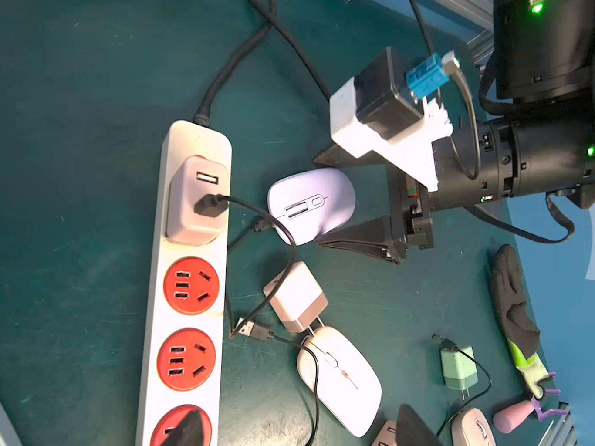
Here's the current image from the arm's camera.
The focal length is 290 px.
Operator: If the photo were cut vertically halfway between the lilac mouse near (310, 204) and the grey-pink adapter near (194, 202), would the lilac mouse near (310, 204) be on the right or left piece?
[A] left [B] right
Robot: B
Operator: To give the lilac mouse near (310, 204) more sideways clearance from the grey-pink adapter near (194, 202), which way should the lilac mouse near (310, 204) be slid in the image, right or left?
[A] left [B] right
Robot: B
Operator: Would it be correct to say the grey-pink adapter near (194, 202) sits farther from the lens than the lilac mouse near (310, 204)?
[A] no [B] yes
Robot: A
